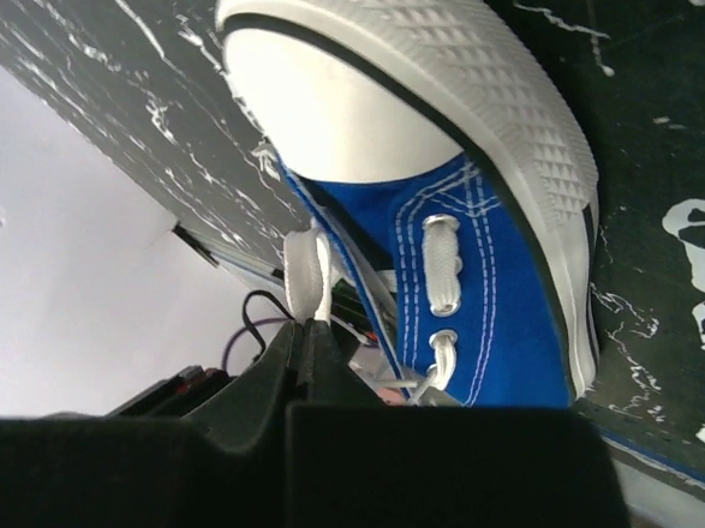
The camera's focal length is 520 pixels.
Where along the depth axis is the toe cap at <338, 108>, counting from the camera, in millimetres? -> 121 millimetres.
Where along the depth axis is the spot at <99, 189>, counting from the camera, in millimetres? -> 619 millimetres.
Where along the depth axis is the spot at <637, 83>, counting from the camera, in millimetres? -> 119 millimetres.
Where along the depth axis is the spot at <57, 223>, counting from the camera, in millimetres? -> 595 millimetres.
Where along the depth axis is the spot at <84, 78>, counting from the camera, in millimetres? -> 362 millimetres.
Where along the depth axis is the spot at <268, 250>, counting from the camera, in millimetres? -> 500 millimetres.
